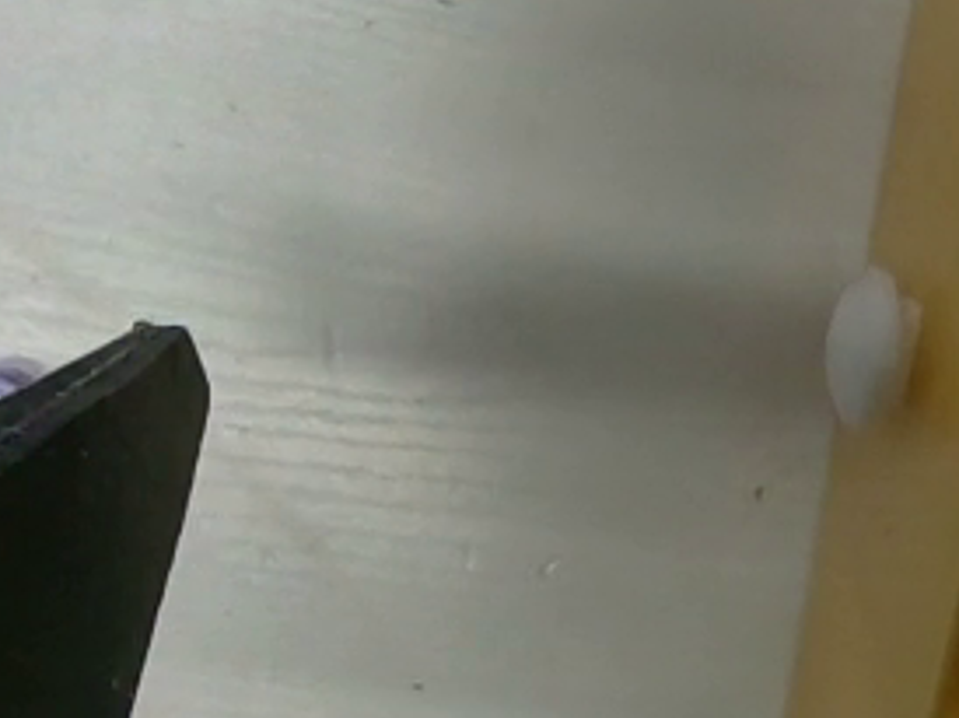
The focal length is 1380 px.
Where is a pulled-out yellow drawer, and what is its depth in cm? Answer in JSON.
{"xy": [950, 138], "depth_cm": 17.8}
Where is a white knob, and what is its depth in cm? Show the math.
Pixel: (869, 341)
Endpoints: (852, 427), (887, 270)
Span in the image = √((887 − 852)² + (427 − 270)²) = 161 px
Real span ≈ 2.2 cm
Depth = focal length × real span / span in the image = 1380 × 2.2 / 161 = 18.9 cm
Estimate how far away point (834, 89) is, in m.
0.21
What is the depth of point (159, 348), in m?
0.14
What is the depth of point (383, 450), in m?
0.21
